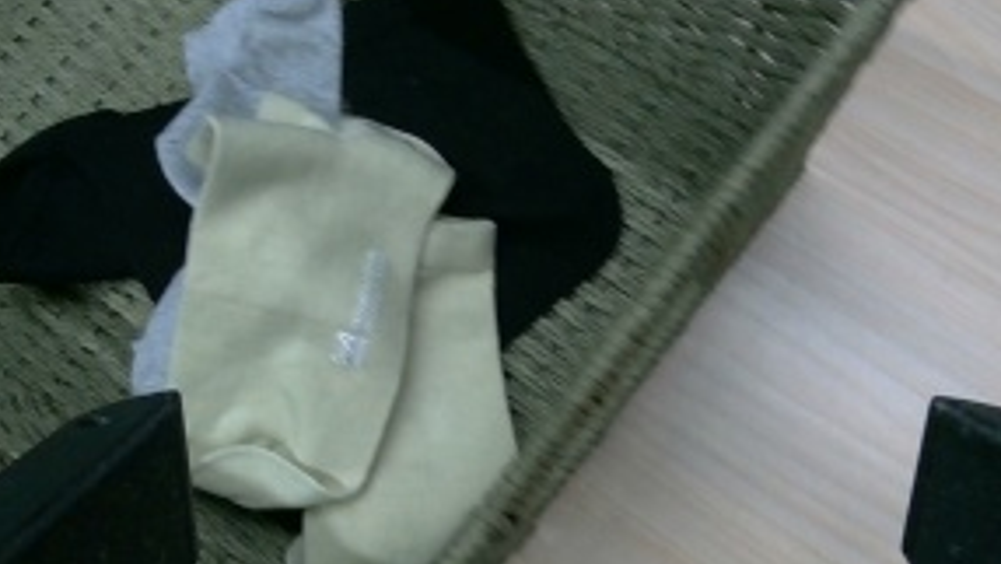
- Is the cream sock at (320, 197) thinner than 30 millimetres in width?
- No.
- In this wrist photo, which way must the cream sock be shifted sideways to sit at the horizontal centre?
- Right.
